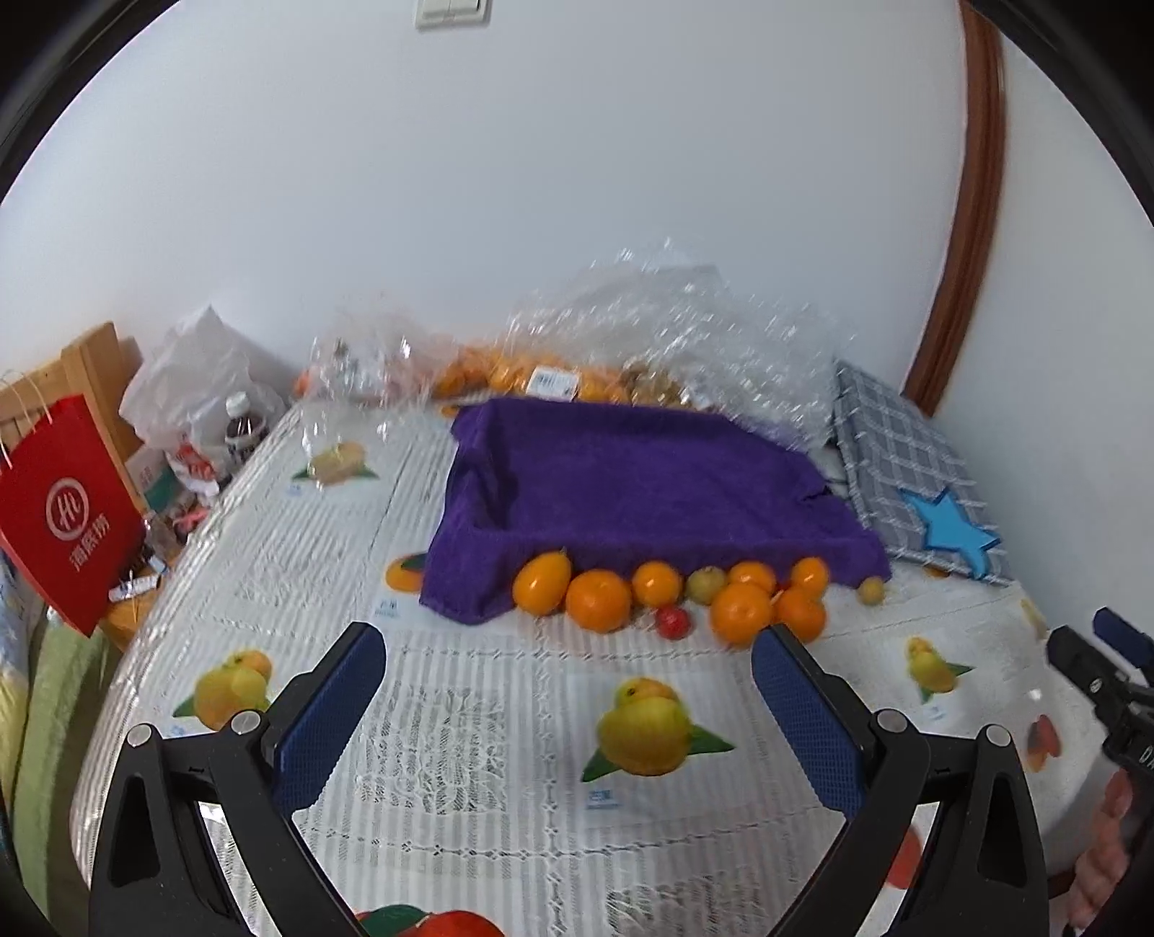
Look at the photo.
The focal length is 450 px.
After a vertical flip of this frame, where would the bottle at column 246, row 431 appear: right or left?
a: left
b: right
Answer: a
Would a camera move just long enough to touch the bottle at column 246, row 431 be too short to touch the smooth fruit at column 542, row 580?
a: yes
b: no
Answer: b
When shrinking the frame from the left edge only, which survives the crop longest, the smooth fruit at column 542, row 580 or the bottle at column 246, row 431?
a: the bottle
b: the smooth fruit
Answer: b
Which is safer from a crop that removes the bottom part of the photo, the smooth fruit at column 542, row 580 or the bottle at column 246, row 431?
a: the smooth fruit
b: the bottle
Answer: b
